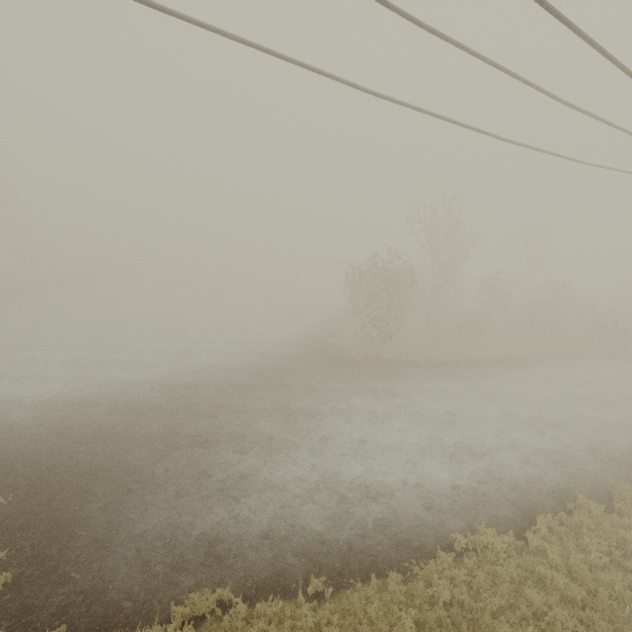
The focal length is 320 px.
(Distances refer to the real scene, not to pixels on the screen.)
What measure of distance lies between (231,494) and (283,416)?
471 centimetres

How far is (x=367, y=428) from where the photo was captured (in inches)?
563

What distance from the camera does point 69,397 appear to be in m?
16.0

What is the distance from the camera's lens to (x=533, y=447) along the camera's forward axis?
524 inches

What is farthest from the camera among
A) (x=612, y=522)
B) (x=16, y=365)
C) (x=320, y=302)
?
(x=320, y=302)

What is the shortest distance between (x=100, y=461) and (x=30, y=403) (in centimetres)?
702

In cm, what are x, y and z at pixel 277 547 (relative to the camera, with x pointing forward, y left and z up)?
(882, 106, -646)

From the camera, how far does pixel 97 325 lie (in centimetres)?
2723

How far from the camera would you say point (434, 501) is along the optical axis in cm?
1052

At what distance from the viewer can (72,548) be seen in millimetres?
8609

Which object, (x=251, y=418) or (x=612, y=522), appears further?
(x=251, y=418)

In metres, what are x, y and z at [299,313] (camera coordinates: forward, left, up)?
(32.38, 1.67, 0.25)

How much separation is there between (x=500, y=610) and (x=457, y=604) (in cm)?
95

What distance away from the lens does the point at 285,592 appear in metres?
7.69

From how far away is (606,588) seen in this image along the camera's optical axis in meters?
7.40

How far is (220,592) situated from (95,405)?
460 inches

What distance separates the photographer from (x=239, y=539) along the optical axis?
29.6 feet

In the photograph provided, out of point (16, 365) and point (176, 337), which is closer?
point (16, 365)

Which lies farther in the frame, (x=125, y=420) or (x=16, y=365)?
(x=16, y=365)

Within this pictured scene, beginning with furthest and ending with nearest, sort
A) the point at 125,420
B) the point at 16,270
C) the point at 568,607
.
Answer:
1. the point at 16,270
2. the point at 125,420
3. the point at 568,607
